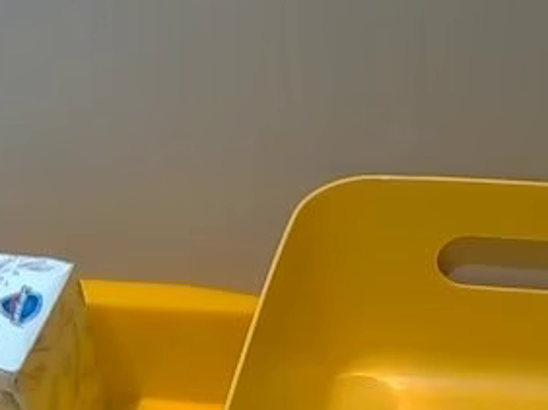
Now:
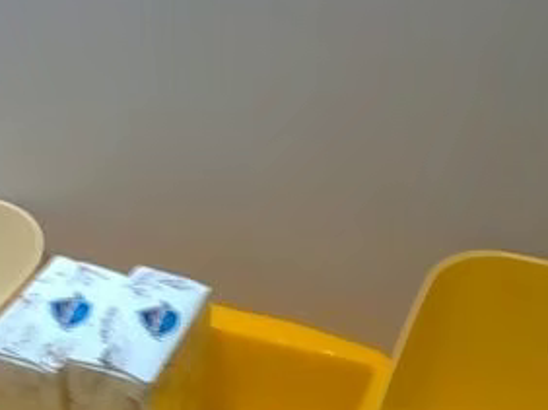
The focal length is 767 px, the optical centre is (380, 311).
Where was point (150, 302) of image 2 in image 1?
[10, 289]
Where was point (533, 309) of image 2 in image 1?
[413, 229]
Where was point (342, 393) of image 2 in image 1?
[238, 346]
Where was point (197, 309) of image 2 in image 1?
[61, 288]
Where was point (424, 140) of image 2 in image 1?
[262, 73]
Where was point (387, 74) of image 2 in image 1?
[206, 9]
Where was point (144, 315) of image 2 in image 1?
[4, 304]
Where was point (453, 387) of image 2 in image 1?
[353, 321]
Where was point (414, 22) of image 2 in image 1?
out of view
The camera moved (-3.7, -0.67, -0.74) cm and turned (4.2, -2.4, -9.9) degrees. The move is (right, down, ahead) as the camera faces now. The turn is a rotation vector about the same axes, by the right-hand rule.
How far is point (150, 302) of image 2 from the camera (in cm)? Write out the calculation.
Same point in image 1: (10, 289)
Lens distortion: small
Without the rotation = (10, 289) rotated by (-4.2, 2.4, 9.9) degrees = (54, 286)
Parallax in x = 54 - 150 = -96 px
Pixels from centre = 54 - 380 = -326 px
Depth = (focal length × move right - pixels from centre × move ahead) / parallax = (767 × (-3.7) - (-326) × (-0.74)) / (-96) = (-2837.9 - 241.24) / (-96) = -3079.14 / (-96) = 32.1 cm
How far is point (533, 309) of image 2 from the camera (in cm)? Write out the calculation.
Same point in image 1: (413, 229)
Lens distortion: small
Without the rotation = (413, 229) rotated by (-4.2, 2.4, 9.9) degrees = (454, 295)
Parallax in x = 454 - 533 = -79 px
Pixels from centre = 454 - 380 = 74 px
Depth = (focal length × move right - pixels from centre × move ahead) / parallax = (767 × (-3.7) - 74 × (-0.74)) / (-79) = (-2837.9 - (-54.76)) / (-79) = -2783.14 / (-79) = 35.2 cm
